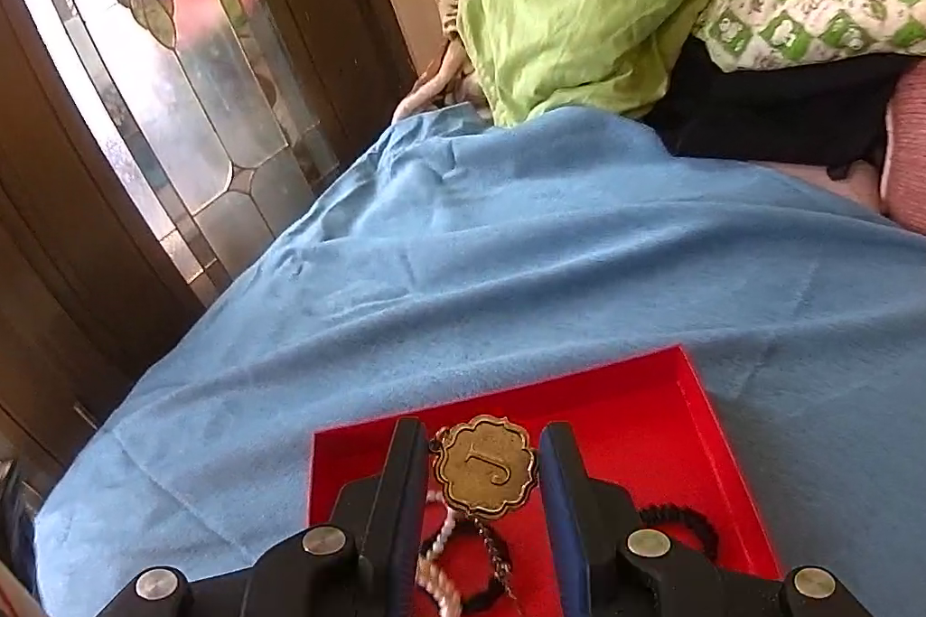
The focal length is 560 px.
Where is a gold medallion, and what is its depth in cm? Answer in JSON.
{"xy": [485, 469], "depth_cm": 11.6}
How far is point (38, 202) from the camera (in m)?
0.605
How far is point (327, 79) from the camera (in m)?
0.928
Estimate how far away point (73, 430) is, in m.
0.718
